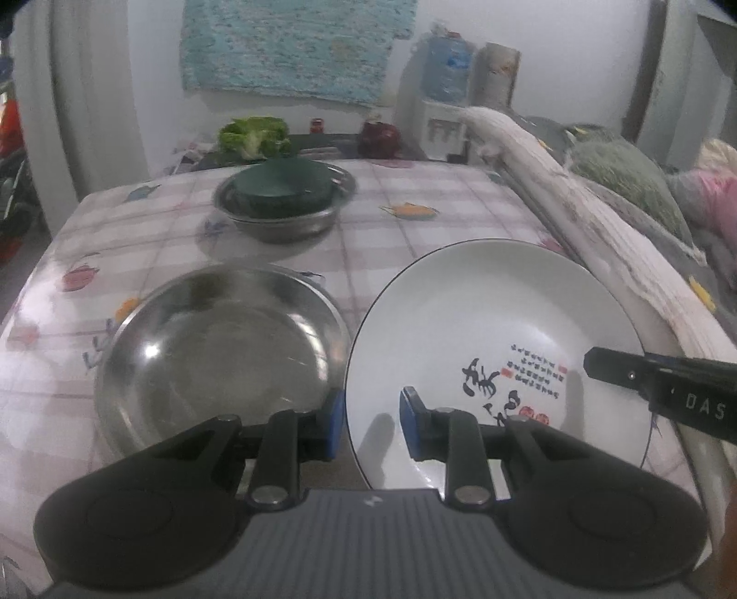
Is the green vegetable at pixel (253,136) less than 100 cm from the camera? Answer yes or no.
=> Yes
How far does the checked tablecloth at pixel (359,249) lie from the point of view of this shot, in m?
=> Roughly 0.367 m.
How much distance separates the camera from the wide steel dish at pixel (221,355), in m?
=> That's 0.250 m.
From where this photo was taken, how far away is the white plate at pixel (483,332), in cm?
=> It's 19.1 cm away.
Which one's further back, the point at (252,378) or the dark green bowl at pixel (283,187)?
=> The dark green bowl at pixel (283,187) is the more distant one.
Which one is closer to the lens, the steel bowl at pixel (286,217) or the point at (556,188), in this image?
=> the steel bowl at pixel (286,217)
